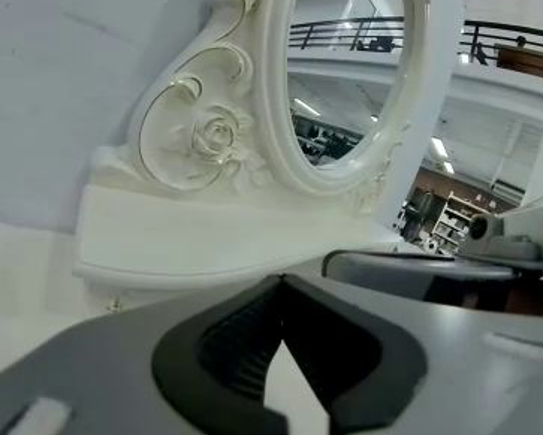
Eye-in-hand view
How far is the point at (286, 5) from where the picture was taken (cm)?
about 19.9 cm
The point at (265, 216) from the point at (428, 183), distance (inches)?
about 235.3 in
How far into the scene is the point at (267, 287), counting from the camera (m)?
about 0.102 m
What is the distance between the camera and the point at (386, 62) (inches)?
about 110.3 in
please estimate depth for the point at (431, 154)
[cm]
about 432.5 cm
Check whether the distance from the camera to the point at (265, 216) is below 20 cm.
no
